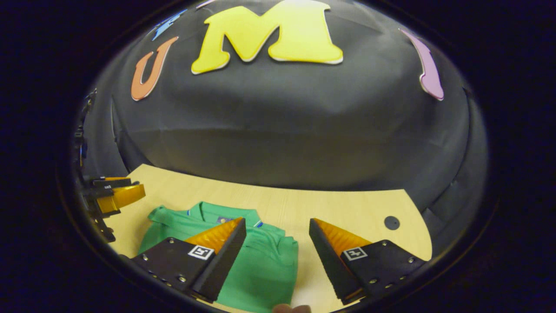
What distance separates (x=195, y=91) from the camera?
0.855 feet

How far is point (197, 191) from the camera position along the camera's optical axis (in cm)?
34.3

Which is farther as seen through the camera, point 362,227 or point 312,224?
point 362,227

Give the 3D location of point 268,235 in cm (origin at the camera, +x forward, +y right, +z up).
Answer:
(23.2, -2.0, -16.6)

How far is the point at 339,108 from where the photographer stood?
0.807 feet

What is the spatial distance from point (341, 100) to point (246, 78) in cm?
20.2

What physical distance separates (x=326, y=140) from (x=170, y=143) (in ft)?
1.528

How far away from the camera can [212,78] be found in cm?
24.2

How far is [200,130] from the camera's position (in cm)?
31.5

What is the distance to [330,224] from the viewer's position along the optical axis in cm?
12.0

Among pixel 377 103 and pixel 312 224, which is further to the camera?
pixel 377 103

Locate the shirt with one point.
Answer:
[265, 269]

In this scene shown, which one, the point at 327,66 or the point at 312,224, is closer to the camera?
the point at 312,224

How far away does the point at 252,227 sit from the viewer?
24.6cm

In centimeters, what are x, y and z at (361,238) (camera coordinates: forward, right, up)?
(8.2, 6.9, -7.4)

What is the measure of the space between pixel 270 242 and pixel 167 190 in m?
0.362

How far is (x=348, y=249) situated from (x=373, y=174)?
346mm

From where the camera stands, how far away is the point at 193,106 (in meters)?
0.281
